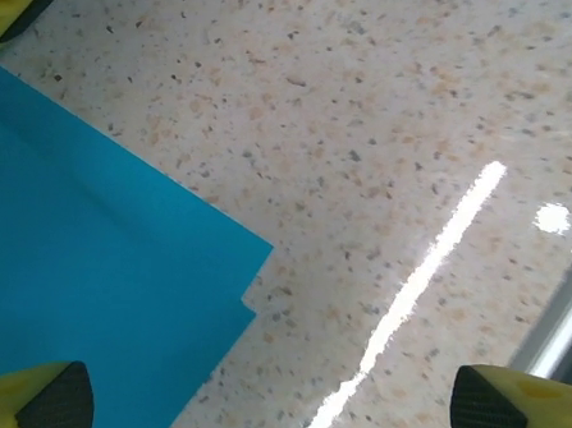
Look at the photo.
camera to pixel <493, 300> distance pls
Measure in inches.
Approx. 6.4 inches

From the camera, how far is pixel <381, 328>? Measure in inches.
Approx. 6.3 inches

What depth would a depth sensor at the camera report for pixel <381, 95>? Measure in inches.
Approx. 6.3 inches

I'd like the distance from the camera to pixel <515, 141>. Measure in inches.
Approx. 6.5 inches

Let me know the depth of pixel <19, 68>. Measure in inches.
Approx. 5.8 inches

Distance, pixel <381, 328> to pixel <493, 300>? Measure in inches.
Approx. 1.5 inches

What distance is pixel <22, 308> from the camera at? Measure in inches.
Approx. 5.5 inches

